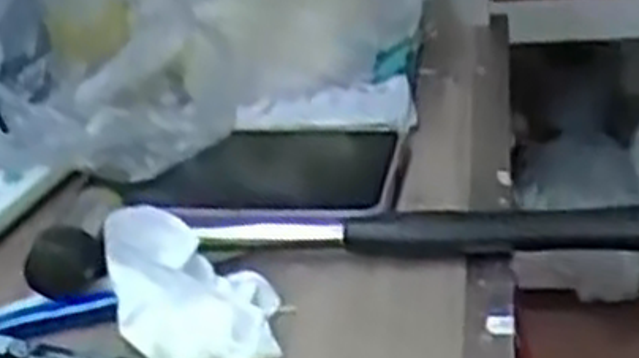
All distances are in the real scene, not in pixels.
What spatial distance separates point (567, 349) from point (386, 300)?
0.89 m

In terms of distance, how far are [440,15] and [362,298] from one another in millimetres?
224

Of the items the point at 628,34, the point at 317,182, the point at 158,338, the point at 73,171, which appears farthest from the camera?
the point at 628,34

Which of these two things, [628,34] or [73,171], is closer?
[73,171]

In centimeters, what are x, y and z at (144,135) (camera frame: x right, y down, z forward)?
(-8.4, -2.1, 55.5)

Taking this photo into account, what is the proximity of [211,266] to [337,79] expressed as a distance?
0.552ft

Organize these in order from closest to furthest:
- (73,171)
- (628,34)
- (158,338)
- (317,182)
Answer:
(158,338) < (73,171) < (317,182) < (628,34)

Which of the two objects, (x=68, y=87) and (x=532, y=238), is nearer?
(x=532, y=238)

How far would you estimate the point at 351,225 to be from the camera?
0.50 metres

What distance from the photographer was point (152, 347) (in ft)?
1.49

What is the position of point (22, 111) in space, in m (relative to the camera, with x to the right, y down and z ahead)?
(-0.139, -0.032, 0.541)

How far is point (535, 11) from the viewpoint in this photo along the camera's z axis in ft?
4.04

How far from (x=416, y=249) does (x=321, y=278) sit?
0.140 feet

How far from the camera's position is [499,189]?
1.744 feet

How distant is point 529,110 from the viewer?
1519mm

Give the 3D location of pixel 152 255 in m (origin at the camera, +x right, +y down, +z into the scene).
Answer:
(-0.068, 0.031, 0.471)

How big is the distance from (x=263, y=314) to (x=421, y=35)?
0.23m

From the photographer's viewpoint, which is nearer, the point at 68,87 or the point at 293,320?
the point at 293,320

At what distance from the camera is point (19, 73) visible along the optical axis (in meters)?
0.57

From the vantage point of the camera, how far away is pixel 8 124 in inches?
21.27

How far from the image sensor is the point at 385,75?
2.030 feet

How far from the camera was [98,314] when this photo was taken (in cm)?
47.8

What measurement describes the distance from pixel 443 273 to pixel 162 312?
11.9cm
